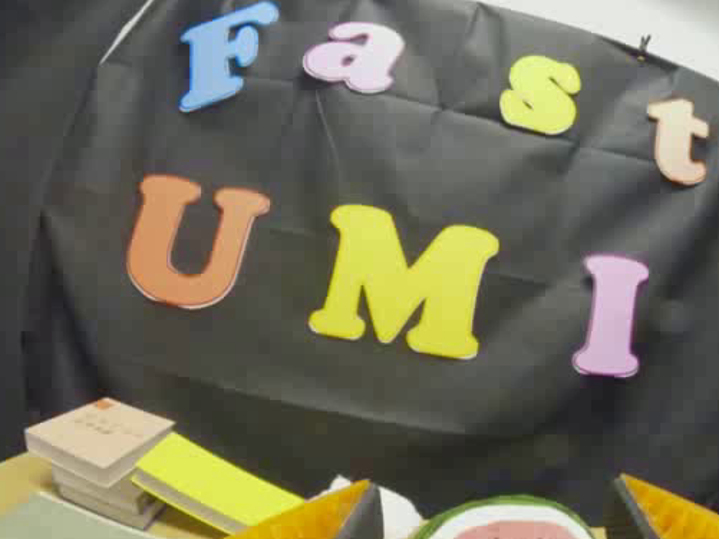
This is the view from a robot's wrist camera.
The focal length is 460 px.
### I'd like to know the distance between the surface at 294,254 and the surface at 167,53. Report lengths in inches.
approx. 33.8 in

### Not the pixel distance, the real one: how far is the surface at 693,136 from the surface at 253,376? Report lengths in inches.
approx. 46.6 in

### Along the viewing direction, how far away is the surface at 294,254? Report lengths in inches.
approx. 37.1 in

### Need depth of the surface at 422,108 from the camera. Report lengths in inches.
approx. 38.2 in

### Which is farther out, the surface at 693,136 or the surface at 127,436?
the surface at 693,136

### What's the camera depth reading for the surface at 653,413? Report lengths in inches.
approx. 30.3 in

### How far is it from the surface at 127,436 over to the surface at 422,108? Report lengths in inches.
approx. 36.9 in

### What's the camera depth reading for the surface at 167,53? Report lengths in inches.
approx. 44.6 in

